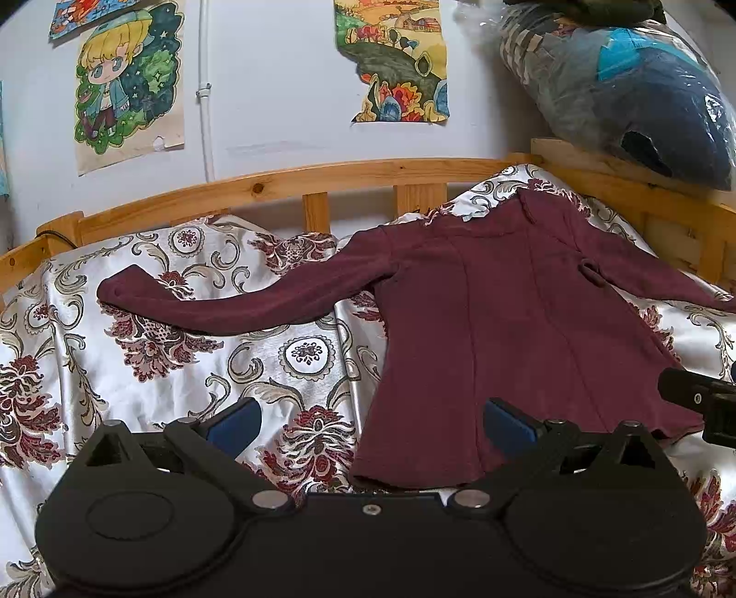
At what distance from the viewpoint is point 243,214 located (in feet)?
2.016

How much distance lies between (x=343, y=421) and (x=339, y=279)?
0.227 metres

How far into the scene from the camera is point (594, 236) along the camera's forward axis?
515 mm

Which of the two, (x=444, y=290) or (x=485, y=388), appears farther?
(x=444, y=290)

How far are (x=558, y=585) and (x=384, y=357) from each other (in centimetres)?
36.8

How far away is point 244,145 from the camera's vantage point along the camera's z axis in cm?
60.0

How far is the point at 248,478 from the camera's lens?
67 mm

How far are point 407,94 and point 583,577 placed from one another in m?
0.824

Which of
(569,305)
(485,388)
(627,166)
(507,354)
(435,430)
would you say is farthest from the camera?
(627,166)

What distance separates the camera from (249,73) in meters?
0.536

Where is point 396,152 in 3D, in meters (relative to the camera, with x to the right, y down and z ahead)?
(0.058, -0.367, 0.705)

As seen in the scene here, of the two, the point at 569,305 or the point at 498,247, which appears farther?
the point at 498,247

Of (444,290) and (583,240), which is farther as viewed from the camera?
(583,240)

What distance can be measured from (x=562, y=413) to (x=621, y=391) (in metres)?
0.083

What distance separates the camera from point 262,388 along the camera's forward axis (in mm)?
347

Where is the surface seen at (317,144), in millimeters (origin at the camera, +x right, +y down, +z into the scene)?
(-109, -359, 647)

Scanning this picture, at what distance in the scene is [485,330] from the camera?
40.2cm

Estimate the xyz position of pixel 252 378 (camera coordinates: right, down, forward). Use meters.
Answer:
(-0.128, 0.066, 0.358)

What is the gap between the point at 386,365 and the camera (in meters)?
0.377

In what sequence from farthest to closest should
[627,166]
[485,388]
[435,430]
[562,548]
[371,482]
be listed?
[627,166]
[485,388]
[435,430]
[371,482]
[562,548]

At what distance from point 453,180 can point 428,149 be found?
0.103 meters

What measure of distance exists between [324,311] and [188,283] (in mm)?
210

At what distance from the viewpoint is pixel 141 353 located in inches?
12.88
